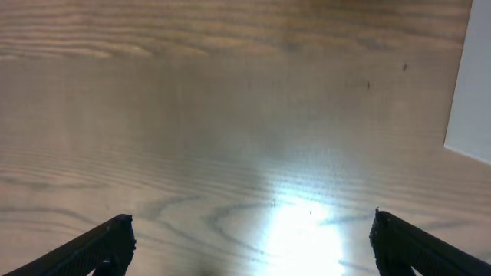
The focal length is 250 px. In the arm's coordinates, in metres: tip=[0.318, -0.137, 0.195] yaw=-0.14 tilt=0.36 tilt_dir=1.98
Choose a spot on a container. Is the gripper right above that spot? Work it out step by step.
Container: pixel (472, 91)
Going straight down, the gripper lands at: (280, 142)
Error right in the image ~ 0.183 m
Error up in the image ~ 0.060 m
Image right, in the arm's axes = (cos(yaw), sin(yaw)) = (cos(-0.14), sin(-0.14)) = (0.990, -0.140)
Image up, in the arm's axes = (-sin(yaw), cos(yaw)) = (0.140, 0.990)
Move = error right * image right + error up * image up = 0.183 * (0.990, -0.140) + 0.060 * (0.140, 0.990) = (0.190, 0.034) m
Target = tip + move = (0.318, -0.137) + (0.190, 0.034) = (0.508, -0.103) m
Length of the move = sqrt(0.190**2 + 0.034**2) = 0.193 m
Lined up (within 0.02 m)? 0.193 >= 0.02, so no
